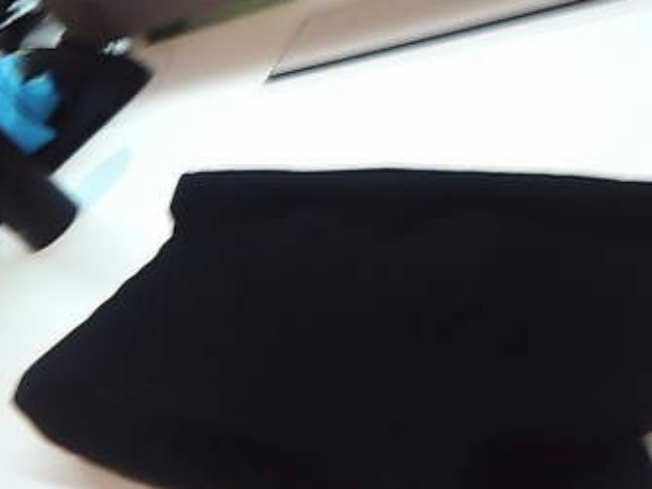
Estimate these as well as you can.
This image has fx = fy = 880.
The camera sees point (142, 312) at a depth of 63 cm.
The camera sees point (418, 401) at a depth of 43 cm.
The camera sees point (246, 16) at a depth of 97 cm.
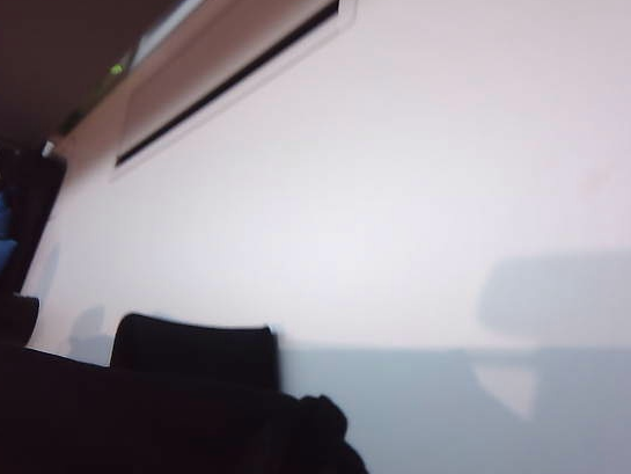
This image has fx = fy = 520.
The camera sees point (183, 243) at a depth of 42 cm.
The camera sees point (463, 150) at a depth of 23 cm.
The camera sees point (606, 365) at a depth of 16 cm.
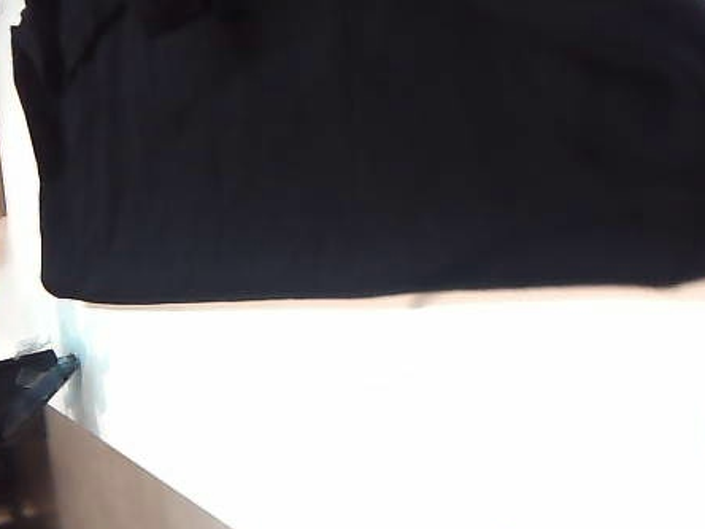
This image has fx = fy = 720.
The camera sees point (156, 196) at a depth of 34 cm.
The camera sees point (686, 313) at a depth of 13 cm.
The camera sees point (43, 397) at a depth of 52 cm.
